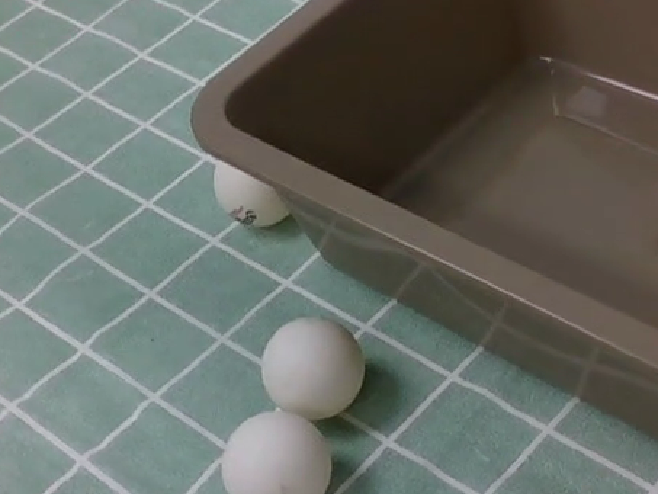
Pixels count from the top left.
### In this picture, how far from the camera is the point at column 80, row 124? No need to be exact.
Approximately 0.70 m.

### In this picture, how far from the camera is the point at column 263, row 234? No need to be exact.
Approximately 0.61 m.

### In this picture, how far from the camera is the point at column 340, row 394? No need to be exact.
Approximately 0.51 m.

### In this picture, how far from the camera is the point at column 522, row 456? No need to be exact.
Approximately 0.49 m.

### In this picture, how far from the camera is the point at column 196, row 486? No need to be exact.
Approximately 0.51 m.

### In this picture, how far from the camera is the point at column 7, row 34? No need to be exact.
Approximately 0.78 m.

